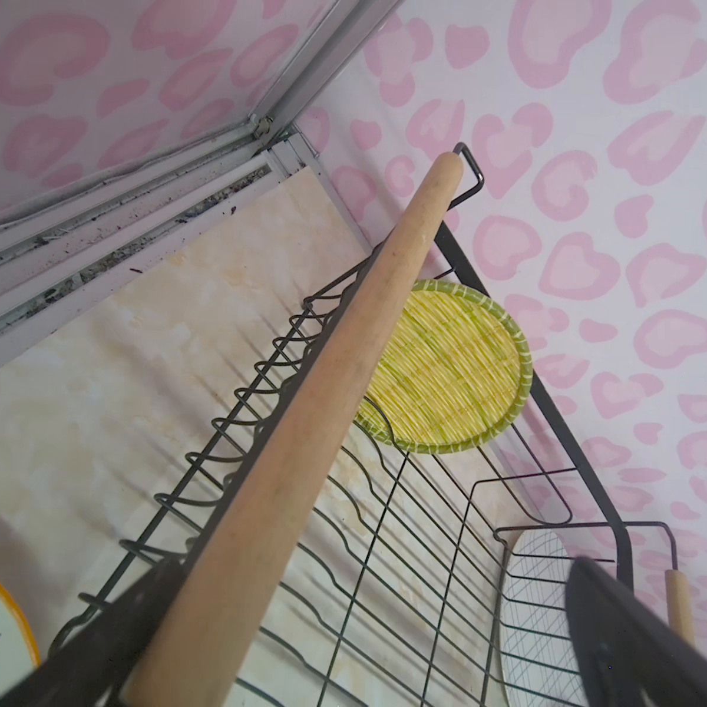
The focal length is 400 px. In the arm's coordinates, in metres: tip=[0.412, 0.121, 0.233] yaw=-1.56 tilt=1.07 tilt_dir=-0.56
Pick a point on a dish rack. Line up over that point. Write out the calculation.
Dish rack: at (385, 624)
Going straight down, the gripper lands at: (109, 541)
Offset right in the picture: about 0.241 m
Offset up in the picture: about -0.077 m
Picture right, in the arm's axes = (cos(yaw), sin(yaw)) = (cos(-1.56), sin(-1.56)) = (0.011, -1.000)
Picture up, in the arm's axes = (-sin(yaw), cos(yaw)) = (1.000, 0.011)
Move = offset right * picture right + offset up * picture up = 0.241 * (0.011, -1.000) + (-0.077) * (1.000, 0.011) = (-0.074, -0.242) m
New position = tip + move = (0.412, 0.121) + (-0.074, -0.242) = (0.338, -0.121) m
Length of the move = sqrt((-0.074)^2 + (-0.242)^2) = 0.253 m
Lined up to begin with (within 0.02 m)? 0.253 >= 0.02, so no
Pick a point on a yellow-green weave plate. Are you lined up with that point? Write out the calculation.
Yellow-green weave plate: at (452, 379)
Going straight down, the gripper lands at: (109, 541)
Offset right in the picture: about 0.214 m
Offset up in the picture: about 0.119 m
Picture right, in the arm's axes = (cos(yaw), sin(yaw)) = (cos(-1.56), sin(-1.56)) = (0.011, -1.000)
Picture up, in the arm's axes = (-sin(yaw), cos(yaw)) = (1.000, 0.011)
Move = offset right * picture right + offset up * picture up = 0.214 * (0.011, -1.000) + 0.119 * (1.000, 0.011) = (0.121, -0.213) m
New position = tip + move = (0.412, 0.121) + (0.121, -0.213) = (0.533, -0.092) m
Length of the move = sqrt(0.121^2 + (-0.213)^2) = 0.245 m
Lined up (within 0.02 m)? 0.245 >= 0.02, so no
